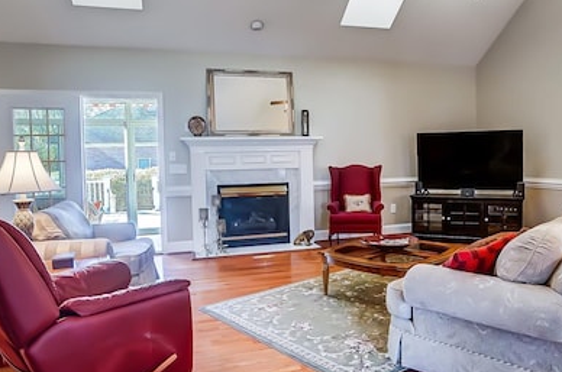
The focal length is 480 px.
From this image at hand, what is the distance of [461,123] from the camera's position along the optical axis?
7397mm

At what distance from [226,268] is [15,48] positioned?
11.7ft

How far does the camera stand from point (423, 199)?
663cm

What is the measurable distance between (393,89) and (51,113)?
4571mm

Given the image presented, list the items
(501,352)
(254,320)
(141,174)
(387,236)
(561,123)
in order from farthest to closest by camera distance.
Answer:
(141,174)
(561,123)
(387,236)
(254,320)
(501,352)

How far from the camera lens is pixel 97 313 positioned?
7.95 feet

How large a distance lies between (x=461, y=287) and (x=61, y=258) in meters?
2.58

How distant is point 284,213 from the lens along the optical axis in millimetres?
6680

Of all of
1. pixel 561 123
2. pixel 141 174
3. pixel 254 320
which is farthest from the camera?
pixel 141 174

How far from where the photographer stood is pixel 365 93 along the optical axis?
7.00m

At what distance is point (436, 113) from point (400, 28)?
156 cm

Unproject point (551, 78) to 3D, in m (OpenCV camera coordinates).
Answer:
(3.56, -1.41, 5.92)

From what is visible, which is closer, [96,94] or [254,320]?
[254,320]

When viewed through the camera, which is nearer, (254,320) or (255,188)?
(254,320)

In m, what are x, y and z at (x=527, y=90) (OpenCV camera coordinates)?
(3.45, -1.33, 6.33)

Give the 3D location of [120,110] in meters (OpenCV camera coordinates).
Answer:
(-2.09, -1.01, 6.67)

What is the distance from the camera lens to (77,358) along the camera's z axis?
236 centimetres

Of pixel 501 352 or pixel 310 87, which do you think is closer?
pixel 501 352

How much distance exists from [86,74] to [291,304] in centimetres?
395

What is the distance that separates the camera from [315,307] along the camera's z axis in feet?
13.2

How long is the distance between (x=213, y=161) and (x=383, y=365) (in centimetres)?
403

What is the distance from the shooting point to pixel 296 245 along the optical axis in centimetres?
648

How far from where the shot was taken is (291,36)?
637 centimetres
